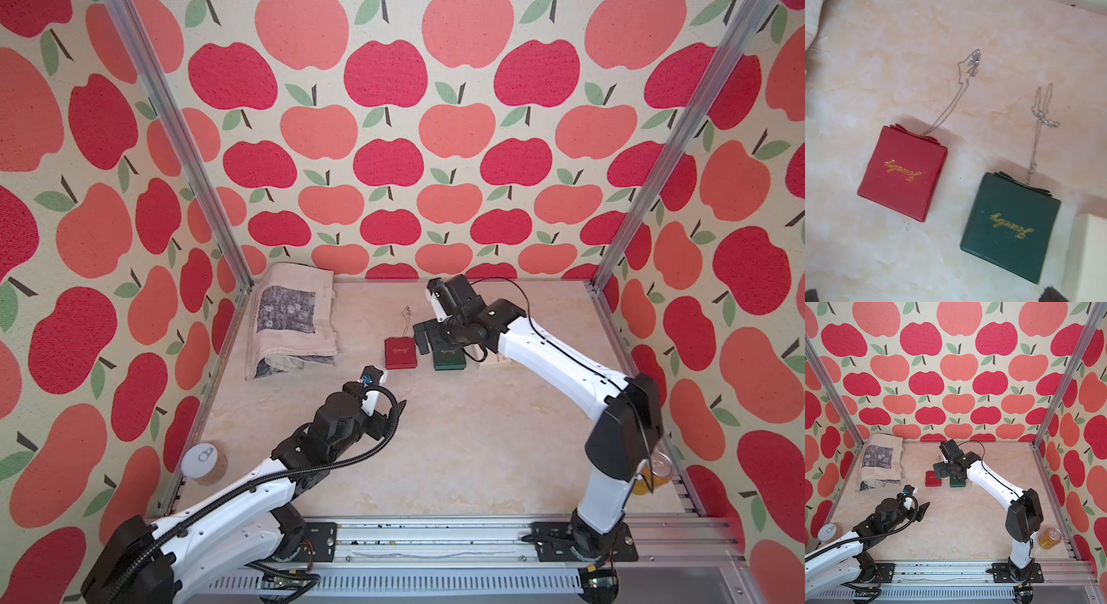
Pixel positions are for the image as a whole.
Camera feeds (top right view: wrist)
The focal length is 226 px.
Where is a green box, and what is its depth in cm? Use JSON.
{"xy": [1010, 225], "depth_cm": 24.4}
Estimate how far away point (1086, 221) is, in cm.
24.1
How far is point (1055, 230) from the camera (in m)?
0.272
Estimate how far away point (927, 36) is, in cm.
33.7
